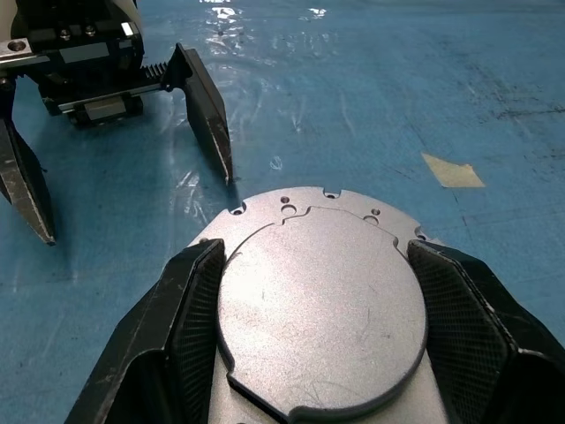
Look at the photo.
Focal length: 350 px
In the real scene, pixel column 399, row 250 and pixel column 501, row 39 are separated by 308 millimeters, point to point.
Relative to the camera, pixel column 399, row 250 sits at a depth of 104 millimeters.
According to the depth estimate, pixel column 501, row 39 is 304 millimeters from the camera.
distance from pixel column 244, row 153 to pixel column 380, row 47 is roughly 171 millimeters
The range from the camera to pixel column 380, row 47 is 283 millimeters.
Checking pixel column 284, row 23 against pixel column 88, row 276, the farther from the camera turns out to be pixel column 284, row 23.
